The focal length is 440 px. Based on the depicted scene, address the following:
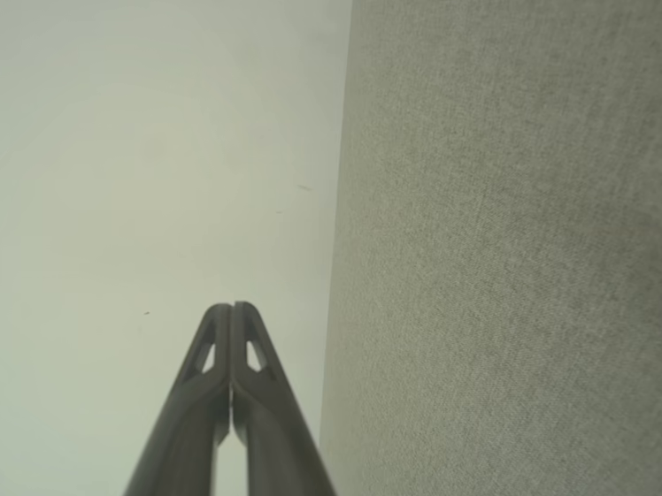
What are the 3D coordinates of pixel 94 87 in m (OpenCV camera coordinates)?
(-0.224, -0.155, 0.398)

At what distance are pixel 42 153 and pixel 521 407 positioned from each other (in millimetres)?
436

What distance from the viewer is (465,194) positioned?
0.23 m

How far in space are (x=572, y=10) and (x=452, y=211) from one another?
3.74 inches

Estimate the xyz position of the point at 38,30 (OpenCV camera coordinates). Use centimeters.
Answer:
(-26.3, -20.0, 37.2)

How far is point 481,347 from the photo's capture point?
21.3 cm

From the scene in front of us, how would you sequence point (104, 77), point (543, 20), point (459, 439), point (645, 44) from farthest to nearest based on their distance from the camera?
point (104, 77)
point (459, 439)
point (543, 20)
point (645, 44)

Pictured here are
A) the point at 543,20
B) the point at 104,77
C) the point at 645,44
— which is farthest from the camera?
the point at 104,77

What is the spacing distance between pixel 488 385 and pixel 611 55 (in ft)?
0.44

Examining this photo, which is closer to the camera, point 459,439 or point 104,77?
point 459,439

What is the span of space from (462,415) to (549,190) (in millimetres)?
118

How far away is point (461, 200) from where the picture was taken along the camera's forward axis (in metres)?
0.23

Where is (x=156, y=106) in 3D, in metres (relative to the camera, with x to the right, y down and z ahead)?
(-0.171, -0.140, 0.420)

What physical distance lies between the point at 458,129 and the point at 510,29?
0.05 m

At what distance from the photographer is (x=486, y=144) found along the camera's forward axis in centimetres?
21.3

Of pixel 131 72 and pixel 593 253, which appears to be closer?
pixel 593 253

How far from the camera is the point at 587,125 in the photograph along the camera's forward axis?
164 millimetres

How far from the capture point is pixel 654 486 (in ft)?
0.45

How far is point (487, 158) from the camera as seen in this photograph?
0.21m

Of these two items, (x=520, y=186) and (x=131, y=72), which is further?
(x=131, y=72)

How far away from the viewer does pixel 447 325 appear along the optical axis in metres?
0.24

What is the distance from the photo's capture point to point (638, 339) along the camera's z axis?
0.14m

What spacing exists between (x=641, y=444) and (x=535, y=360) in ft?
0.15
